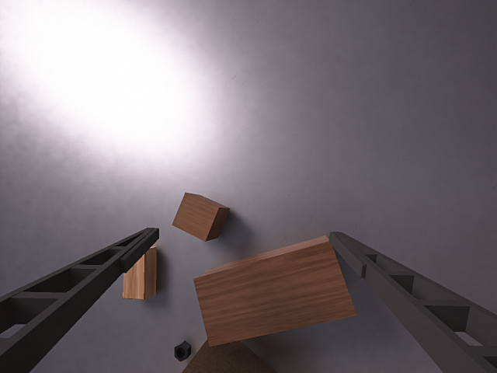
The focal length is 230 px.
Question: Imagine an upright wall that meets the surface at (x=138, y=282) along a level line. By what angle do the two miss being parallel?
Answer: 90°.

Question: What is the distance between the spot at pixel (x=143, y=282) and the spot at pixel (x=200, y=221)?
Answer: 8.2 cm.

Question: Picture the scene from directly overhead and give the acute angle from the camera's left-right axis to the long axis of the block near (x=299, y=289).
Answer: 17°.

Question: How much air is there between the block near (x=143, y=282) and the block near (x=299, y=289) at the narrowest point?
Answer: 5.8 cm.

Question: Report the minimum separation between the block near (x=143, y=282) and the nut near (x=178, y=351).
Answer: 4.8 cm.

